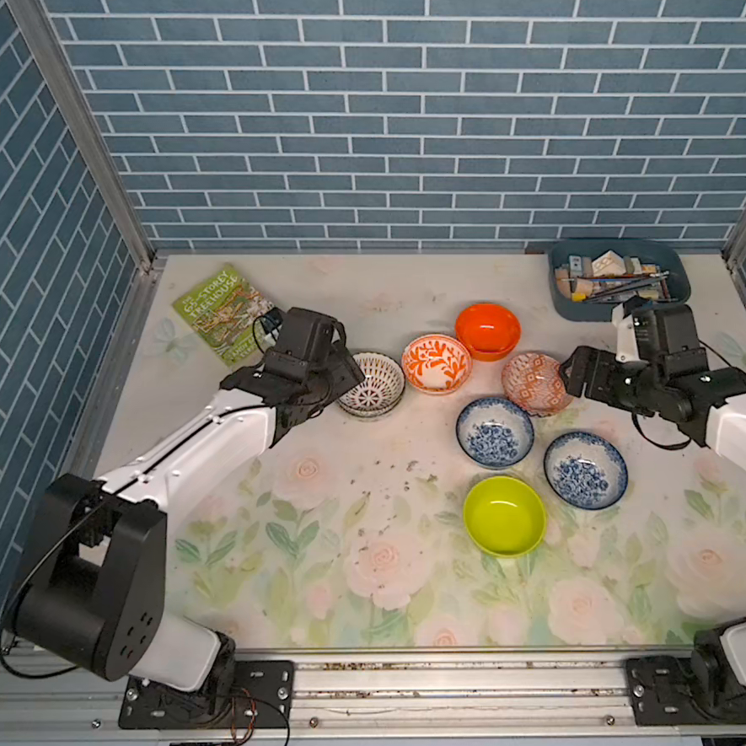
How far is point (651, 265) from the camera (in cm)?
119.2
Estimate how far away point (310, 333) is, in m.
0.696
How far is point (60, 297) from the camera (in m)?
0.987
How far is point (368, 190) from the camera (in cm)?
115.2
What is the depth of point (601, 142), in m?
1.077
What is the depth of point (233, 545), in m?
0.868
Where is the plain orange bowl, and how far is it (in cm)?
(486, 331), 108.5 cm
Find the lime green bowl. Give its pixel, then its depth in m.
(507, 517), 0.893 m
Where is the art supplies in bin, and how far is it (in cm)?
(609, 276), 116.8 cm
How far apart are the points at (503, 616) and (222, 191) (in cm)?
85.3
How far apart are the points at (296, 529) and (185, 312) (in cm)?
45.2
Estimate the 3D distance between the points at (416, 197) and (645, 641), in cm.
79.0
